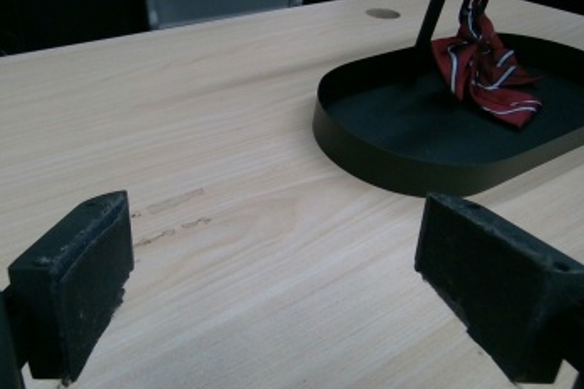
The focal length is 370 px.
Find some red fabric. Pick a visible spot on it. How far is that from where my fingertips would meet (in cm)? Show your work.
Where the fingertips would meet: at (274, 212), depth ≈ 11.4 cm
Red fabric: at (479, 66), depth ≈ 33.5 cm
Forward = object depth - fingertip depth = 33.5 - 11.4 = 22.1 cm
Right of the fingertips ≈ 20.8 cm
Down from the fingertips ≈ -12.0 cm
Straight-line distance = sqrt(forward^2 + right^2 + down^2) = sqrt(22.1^2 + 20.8^2 + (-12.0)^2) = 32.6 cm
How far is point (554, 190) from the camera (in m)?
0.254
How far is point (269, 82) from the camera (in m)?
0.370
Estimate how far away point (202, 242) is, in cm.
22.2
